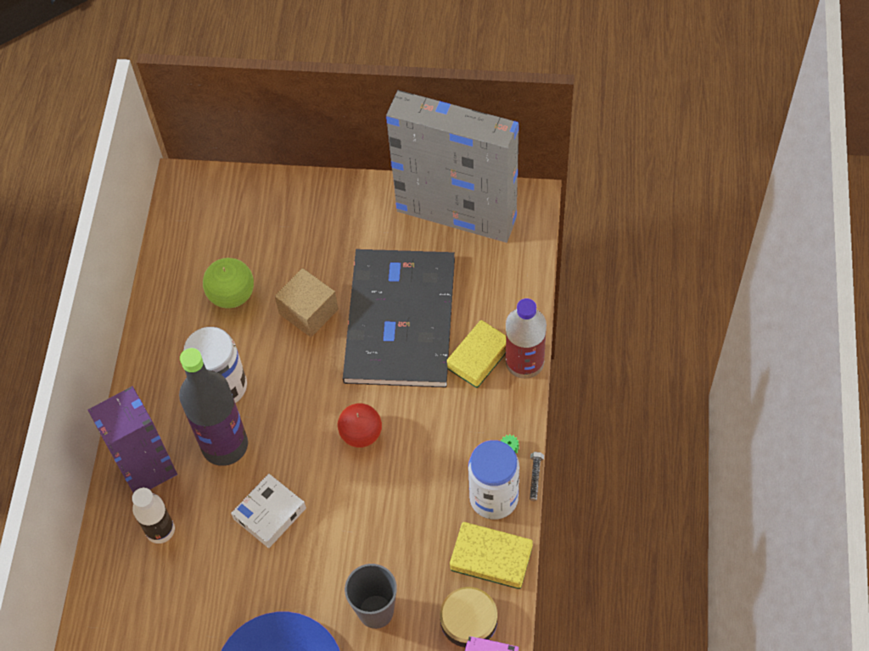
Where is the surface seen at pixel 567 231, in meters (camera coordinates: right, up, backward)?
(0.313, 0.221, -3.547)

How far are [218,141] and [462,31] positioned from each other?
4.138 ft

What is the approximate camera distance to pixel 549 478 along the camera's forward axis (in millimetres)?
3249

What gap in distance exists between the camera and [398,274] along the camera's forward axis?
2524 millimetres

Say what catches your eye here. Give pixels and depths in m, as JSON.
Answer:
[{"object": "box", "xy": [268, 510], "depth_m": 2.320}, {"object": "sponge", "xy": [491, 555], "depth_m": 2.270}]

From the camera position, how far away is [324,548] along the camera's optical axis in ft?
7.598

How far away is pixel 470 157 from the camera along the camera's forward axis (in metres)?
2.381

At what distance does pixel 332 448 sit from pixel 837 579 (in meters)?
0.883

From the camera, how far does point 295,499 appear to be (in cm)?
232.7

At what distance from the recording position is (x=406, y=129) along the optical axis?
2376mm

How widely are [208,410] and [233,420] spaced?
0.080 metres

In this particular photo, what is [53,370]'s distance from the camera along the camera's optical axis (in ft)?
7.174

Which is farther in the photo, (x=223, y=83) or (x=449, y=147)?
(x=223, y=83)

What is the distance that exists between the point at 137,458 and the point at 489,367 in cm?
57.3

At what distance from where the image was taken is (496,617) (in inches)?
87.45

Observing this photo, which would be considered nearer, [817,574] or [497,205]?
[817,574]

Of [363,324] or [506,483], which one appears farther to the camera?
[363,324]

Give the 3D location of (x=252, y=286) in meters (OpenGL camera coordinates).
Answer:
(-0.302, 0.064, -2.499)
